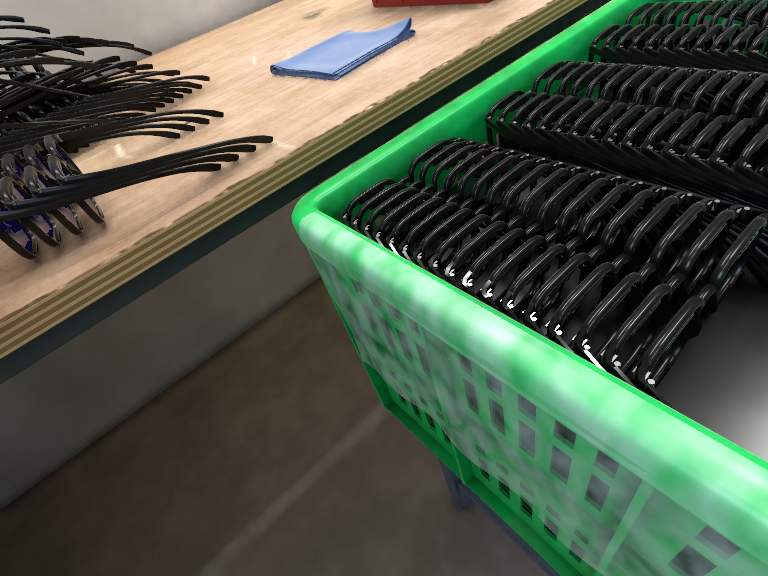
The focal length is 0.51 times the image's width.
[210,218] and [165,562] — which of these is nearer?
[210,218]

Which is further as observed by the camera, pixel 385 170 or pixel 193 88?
pixel 193 88

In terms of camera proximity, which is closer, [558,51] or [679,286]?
[679,286]

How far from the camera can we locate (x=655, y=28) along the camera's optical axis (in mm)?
430

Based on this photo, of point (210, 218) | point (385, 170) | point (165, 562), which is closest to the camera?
point (210, 218)

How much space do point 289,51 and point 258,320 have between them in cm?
90.7

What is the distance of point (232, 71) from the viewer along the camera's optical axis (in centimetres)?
56.8

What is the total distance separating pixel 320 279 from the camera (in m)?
1.394

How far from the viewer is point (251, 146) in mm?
337

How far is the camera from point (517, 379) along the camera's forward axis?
184 millimetres

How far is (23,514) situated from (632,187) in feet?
4.778

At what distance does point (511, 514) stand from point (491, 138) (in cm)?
36.9

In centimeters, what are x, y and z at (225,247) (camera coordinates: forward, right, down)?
(113.9, -44.3, -11.3)

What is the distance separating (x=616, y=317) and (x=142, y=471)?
1171mm

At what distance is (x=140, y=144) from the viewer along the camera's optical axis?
1.417ft

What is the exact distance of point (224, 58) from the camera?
2.116 feet

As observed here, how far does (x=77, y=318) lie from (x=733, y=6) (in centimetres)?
70.1

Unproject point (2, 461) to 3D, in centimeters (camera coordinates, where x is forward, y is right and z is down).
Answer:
(100.4, -94.0, 42.8)

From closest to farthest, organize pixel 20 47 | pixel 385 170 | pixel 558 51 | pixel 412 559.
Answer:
pixel 385 170
pixel 558 51
pixel 20 47
pixel 412 559

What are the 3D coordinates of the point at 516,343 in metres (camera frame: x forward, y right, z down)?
(0.185, 0.060, 0.025)

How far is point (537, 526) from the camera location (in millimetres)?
367

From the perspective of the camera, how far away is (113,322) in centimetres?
103.2

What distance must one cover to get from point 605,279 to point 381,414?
32.26 inches
